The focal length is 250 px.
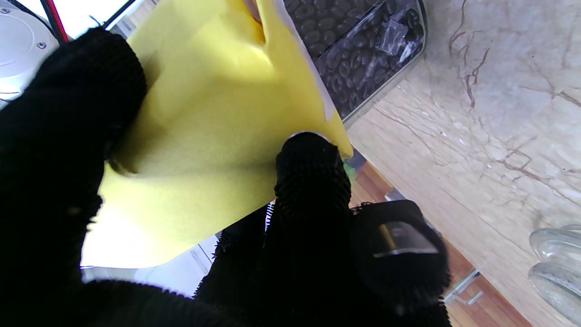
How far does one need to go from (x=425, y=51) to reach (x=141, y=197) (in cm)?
21.0

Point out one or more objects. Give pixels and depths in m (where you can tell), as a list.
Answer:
- bean-filled glass jar (363, 49)
- yellow jar (204, 136): 0.085 m

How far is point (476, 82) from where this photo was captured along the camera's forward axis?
0.554 feet

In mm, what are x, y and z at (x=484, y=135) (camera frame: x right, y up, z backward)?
(162, 30, -198)

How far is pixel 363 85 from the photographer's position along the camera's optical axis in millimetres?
160

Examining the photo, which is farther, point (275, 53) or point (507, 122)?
point (507, 122)

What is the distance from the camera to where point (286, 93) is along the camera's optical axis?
0.08 meters

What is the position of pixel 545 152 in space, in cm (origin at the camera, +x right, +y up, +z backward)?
(17.8, 1.3, -16.5)

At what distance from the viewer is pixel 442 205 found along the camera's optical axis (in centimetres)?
36.7

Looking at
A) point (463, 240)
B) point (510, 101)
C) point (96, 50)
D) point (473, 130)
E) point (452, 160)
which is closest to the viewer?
point (96, 50)

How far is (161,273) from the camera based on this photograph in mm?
624

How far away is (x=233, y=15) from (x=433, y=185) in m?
0.36

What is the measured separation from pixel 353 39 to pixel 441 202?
0.31m

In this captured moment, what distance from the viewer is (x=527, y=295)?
34.8 centimetres

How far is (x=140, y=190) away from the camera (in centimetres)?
9.5

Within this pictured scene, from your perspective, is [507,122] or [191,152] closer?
[191,152]

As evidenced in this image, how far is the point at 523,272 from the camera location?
0.31m

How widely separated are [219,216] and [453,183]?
296mm
